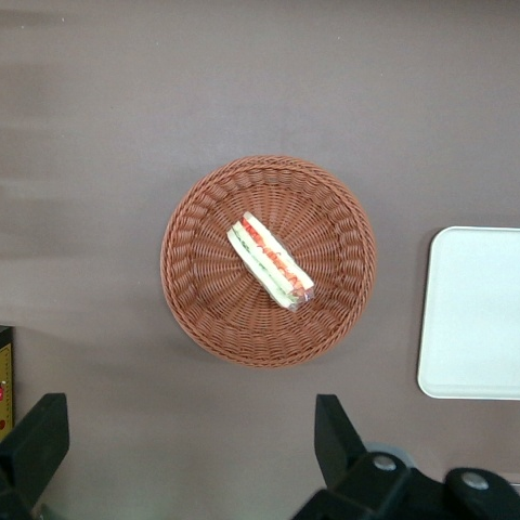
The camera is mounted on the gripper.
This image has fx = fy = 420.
Question: Disregarding distance from the camera, which is smaller: the sandwich or the basket at (203, 314)?
Answer: The sandwich

Question: Which way must the sandwich move to reach the tray at (499, 314), left or right?
Answer: Right

Question: To reach the tray at (499, 314), does the basket at (203, 314) need to go left or right, judging by the image?
Answer: Right

